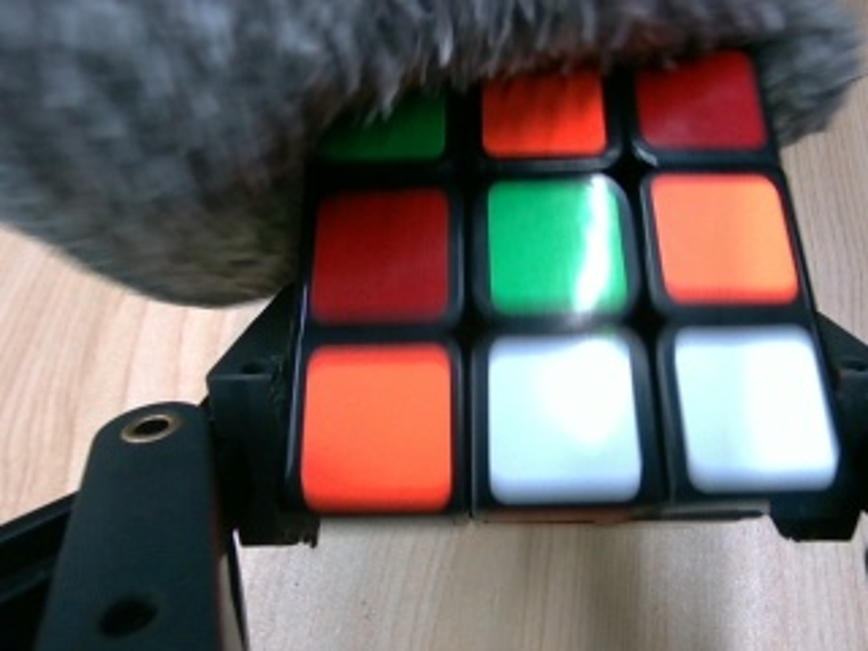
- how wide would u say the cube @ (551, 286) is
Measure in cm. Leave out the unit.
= 1.7
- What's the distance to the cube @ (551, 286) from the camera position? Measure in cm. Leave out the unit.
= 7.2
